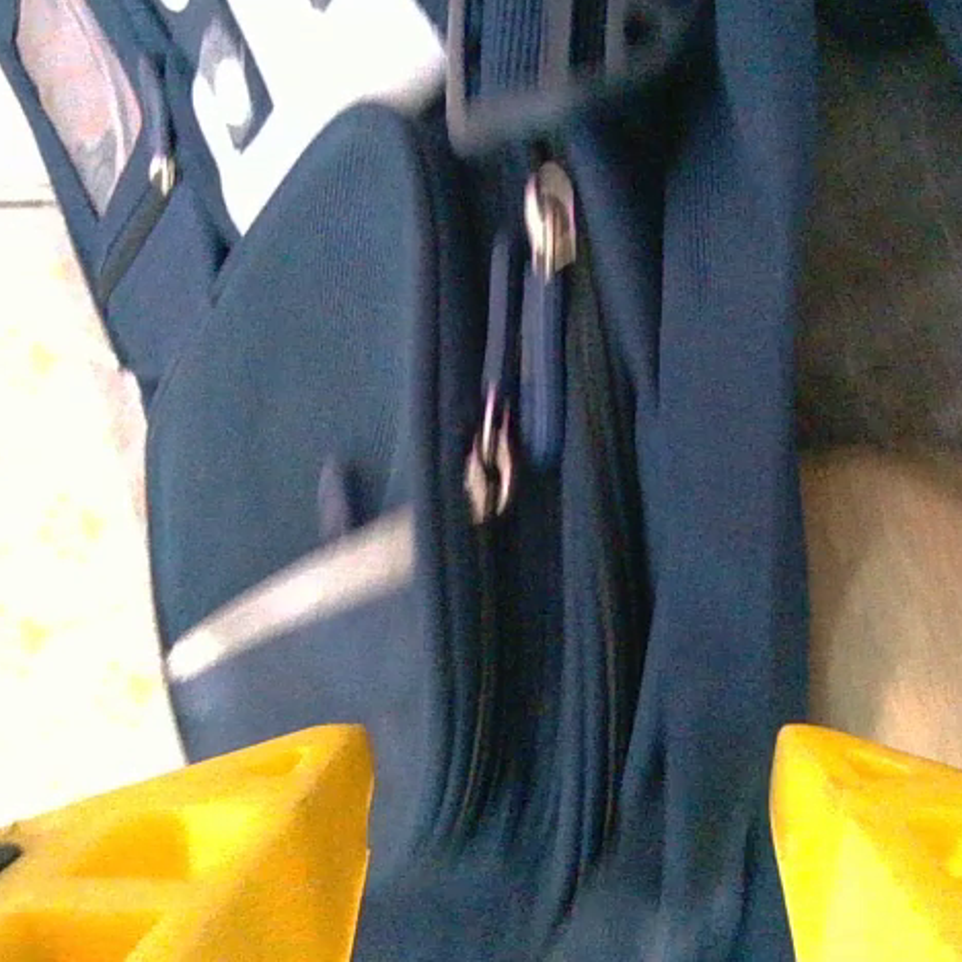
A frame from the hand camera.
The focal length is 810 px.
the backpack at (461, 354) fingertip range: 7 centimetres
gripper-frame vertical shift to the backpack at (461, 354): up 3 centimetres
